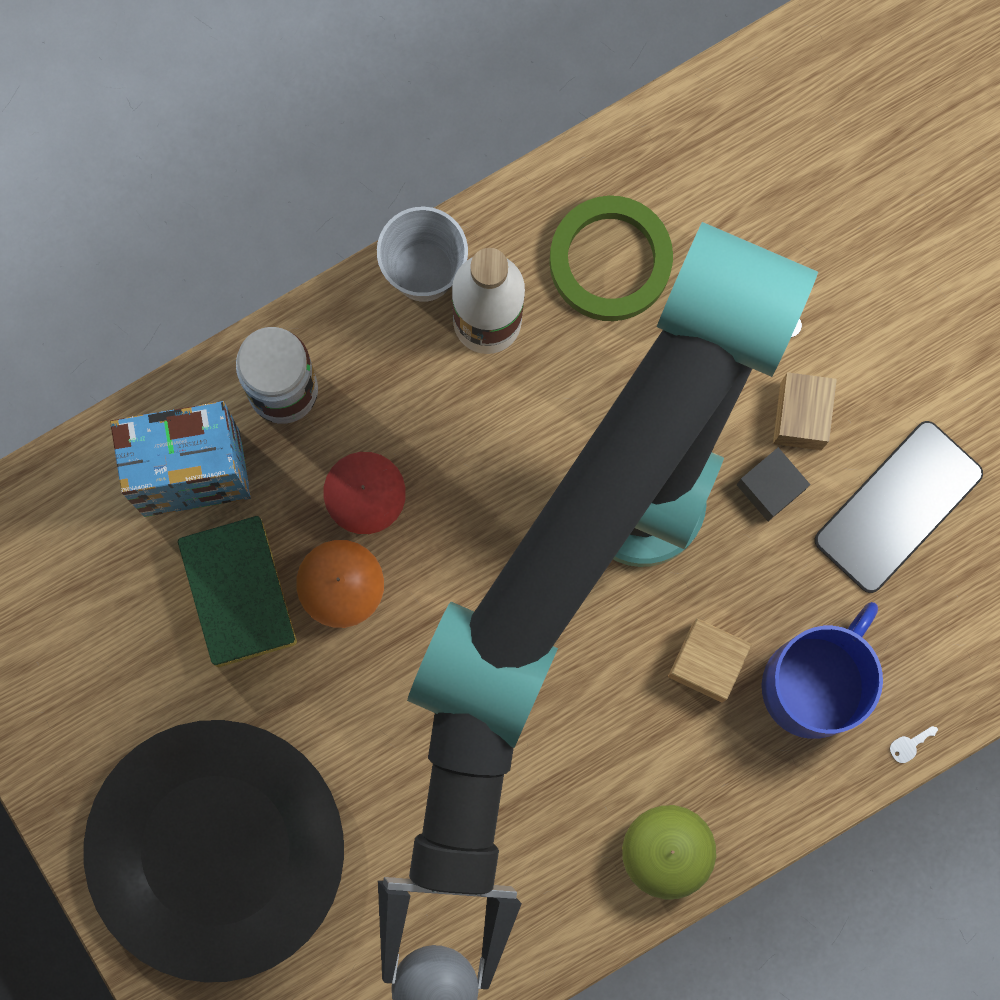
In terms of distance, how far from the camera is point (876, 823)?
11.057ft

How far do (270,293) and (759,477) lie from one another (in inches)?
44.76

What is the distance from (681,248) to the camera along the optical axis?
251.0cm

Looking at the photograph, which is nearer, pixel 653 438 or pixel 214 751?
pixel 653 438

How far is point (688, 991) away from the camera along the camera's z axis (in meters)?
3.344

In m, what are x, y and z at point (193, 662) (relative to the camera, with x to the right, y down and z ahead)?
(-0.264, 0.140, 2.461)

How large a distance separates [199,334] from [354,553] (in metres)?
1.074

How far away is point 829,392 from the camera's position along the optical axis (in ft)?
8.007

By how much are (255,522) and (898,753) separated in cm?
58.6

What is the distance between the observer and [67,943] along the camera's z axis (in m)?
2.999

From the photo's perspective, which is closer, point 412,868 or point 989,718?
point 412,868

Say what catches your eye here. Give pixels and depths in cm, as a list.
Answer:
- block [773, 484]: 244.3 cm
- box [180, 459]: 231.5 cm

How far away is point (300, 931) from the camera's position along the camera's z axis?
7.933ft

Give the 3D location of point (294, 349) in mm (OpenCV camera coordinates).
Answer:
(-168, -123, 2344)

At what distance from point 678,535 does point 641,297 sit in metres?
0.277

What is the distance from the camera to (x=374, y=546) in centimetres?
247.5

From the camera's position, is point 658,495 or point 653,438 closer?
point 653,438

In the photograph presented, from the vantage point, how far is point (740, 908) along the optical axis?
3.356 meters
